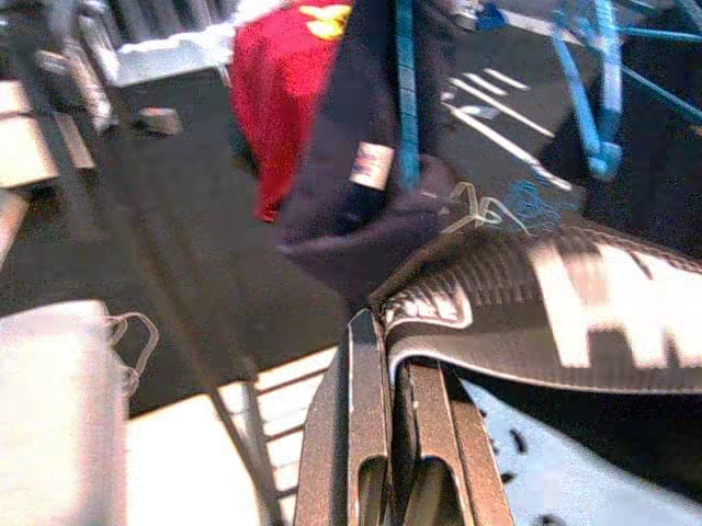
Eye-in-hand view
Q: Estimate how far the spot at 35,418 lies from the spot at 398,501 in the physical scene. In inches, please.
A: About 32.3 inches
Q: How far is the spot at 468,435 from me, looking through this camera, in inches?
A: About 2.7 inches
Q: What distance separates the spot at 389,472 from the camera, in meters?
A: About 0.066 meters
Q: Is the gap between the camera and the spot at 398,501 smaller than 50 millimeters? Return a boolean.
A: False
